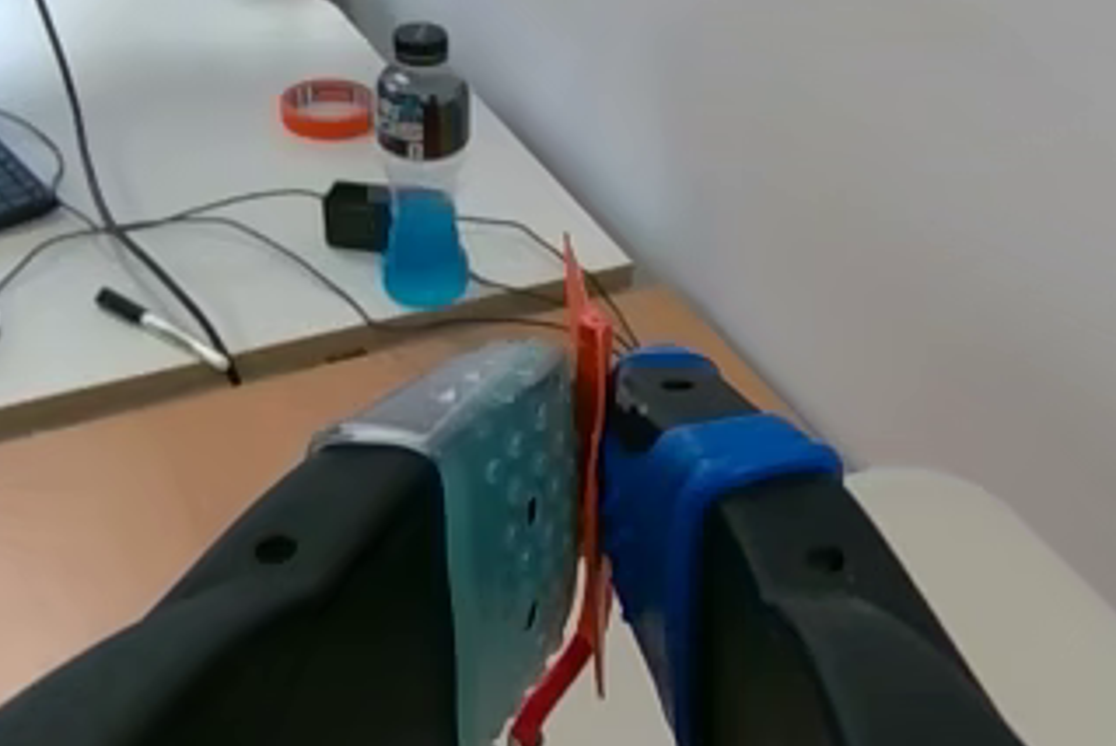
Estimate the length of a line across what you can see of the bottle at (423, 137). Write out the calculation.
True span ≈ 22.6 cm
Endpoints: (423, 22), (423, 306)
Apparent span = 306 - 22 = 284 px
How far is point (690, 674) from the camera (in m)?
0.108
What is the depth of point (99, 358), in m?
0.991
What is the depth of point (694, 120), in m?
1.083
